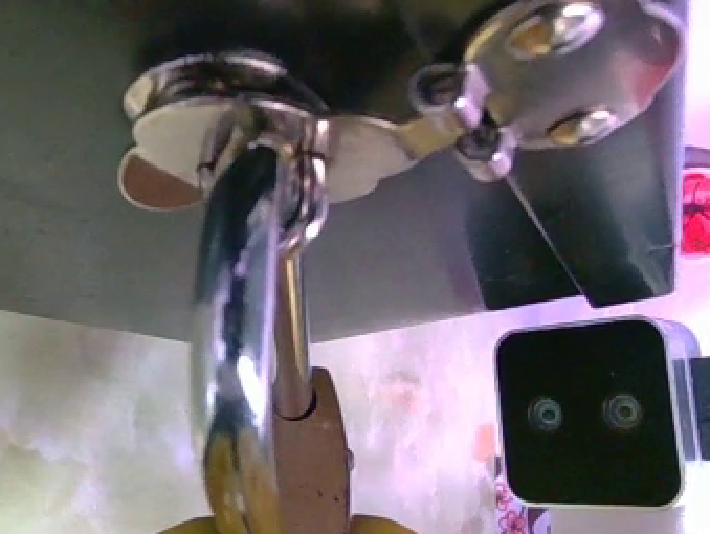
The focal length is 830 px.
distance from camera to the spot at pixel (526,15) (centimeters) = 6.3
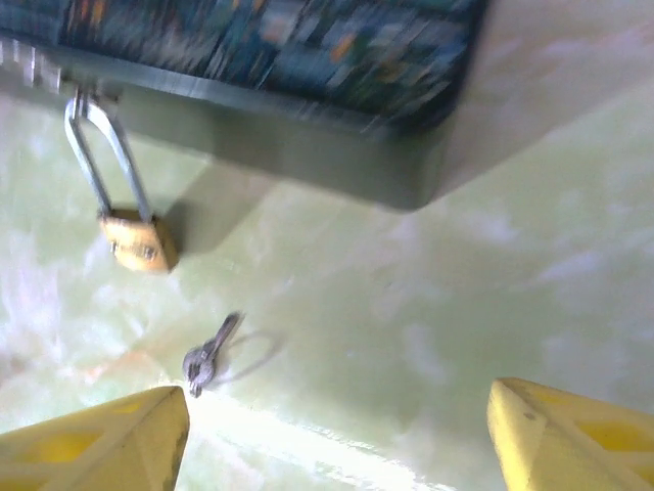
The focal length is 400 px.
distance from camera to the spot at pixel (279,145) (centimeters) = 12.0
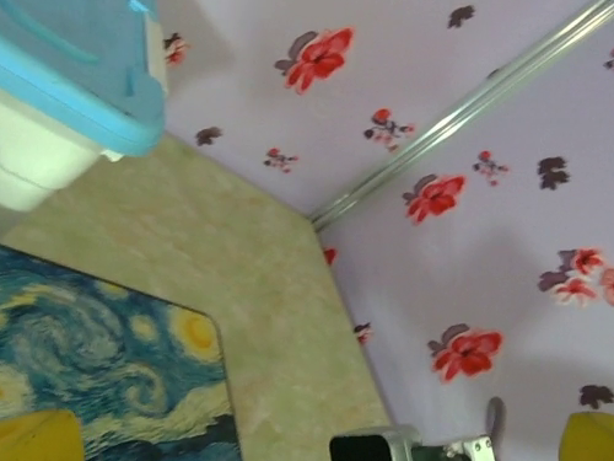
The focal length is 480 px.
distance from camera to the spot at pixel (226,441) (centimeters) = 31.1
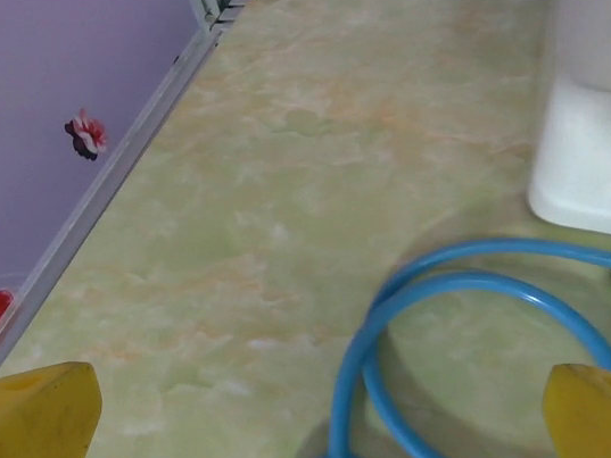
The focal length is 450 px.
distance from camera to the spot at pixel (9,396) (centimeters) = 7.6
